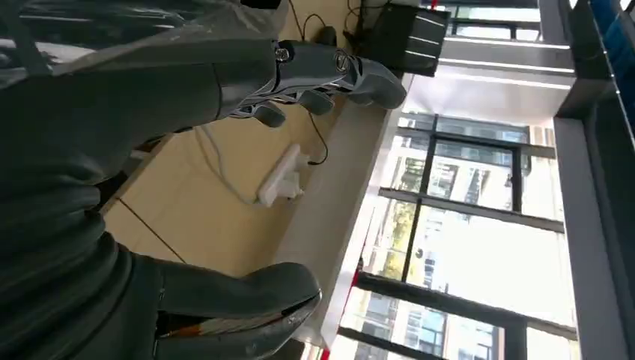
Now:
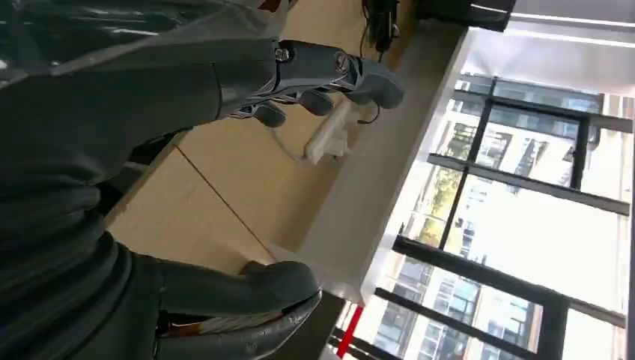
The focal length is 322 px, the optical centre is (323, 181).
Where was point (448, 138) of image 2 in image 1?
[401, 172]
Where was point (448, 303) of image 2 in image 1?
[418, 336]
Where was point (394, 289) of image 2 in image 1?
[363, 328]
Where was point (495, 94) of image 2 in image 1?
[438, 129]
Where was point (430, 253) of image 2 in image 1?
[394, 286]
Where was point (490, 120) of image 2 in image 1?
[437, 153]
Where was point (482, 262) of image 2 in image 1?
[445, 291]
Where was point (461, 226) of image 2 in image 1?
[422, 256]
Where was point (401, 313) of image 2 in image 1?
[372, 352]
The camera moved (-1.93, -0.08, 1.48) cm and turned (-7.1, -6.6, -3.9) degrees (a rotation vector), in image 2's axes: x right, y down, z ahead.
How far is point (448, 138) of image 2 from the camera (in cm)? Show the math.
Match in image 1: (401, 172)
Lens distortion: small
Corrected for the turn = (401, 172) rotated by (7.1, 6.6, 3.9) degrees = (445, 138)
Parallax in x = 445 - 448 = -3 px, too small to triangulate
Estimated depth ≈ 179.6 cm
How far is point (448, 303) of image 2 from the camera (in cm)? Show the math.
Match in image 1: (418, 336)
Lens distortion: small
Corrected for the turn = (418, 336) rotated by (7.1, 6.6, 3.9) degrees = (444, 301)
Parallax in x = 444 - 448 = -4 px, too small to triangulate
Estimated depth ≈ 153.3 cm
